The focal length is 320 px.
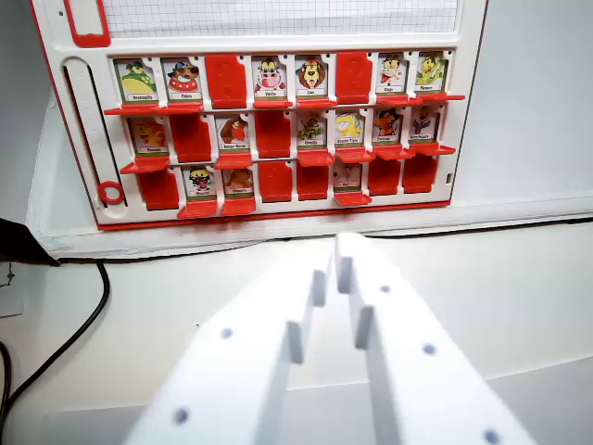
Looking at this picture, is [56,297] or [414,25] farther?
[56,297]

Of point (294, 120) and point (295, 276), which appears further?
point (294, 120)

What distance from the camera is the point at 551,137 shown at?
32.8cm

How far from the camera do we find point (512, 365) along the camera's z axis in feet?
0.85

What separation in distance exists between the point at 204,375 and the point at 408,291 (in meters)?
0.05

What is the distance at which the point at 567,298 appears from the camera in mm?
287

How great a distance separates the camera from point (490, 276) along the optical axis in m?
0.29

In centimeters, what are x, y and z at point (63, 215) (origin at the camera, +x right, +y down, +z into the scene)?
(-20.7, 0.5, 28.4)

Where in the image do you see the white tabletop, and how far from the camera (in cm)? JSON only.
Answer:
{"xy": [519, 306], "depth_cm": 28.2}

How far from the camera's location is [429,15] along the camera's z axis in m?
0.24

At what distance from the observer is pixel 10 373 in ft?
0.78

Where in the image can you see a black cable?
(75, 336)

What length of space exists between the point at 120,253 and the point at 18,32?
0.749 ft

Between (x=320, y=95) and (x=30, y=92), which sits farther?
(x=30, y=92)

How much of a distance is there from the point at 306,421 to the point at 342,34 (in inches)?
11.17

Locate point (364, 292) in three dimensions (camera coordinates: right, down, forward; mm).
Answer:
(16, 19, 75)

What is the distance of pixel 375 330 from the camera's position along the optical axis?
6.7 centimetres

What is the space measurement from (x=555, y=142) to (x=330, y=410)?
336 millimetres

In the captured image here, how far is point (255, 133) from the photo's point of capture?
257mm

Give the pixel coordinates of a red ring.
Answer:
[111, 193]
